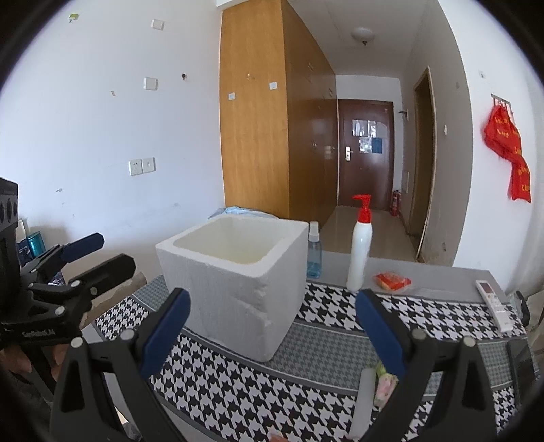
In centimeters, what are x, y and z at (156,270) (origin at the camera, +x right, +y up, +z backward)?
(-74.9, -25.2, -119.1)

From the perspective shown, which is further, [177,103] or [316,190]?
[316,190]

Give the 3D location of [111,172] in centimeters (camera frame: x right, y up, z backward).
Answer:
(-84.3, 30.6, -81.6)

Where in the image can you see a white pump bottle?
(359, 252)

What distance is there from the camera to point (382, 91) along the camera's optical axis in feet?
8.776

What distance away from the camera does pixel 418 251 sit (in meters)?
1.798

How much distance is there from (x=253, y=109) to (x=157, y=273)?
4.396 ft

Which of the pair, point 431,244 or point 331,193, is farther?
point 331,193

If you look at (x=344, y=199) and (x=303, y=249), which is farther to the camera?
(x=344, y=199)

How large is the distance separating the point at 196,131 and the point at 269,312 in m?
1.454

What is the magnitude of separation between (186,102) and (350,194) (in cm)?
323.1

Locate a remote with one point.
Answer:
(493,303)

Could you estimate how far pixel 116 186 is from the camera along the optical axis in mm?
864

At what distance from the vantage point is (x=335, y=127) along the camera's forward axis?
3102 mm

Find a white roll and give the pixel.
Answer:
(364, 401)

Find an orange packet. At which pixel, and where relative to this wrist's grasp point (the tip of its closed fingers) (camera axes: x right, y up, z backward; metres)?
(393, 281), offset (0.259, -0.072, -0.256)

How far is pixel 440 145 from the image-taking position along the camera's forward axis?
4.166ft

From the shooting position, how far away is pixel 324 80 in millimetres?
2196

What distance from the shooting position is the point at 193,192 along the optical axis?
1.406m

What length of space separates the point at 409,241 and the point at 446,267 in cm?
221.5

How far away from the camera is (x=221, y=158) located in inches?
63.40

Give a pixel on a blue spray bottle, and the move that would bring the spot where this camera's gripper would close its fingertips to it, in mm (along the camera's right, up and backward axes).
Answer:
(313, 252), offset (90, -9, -319)
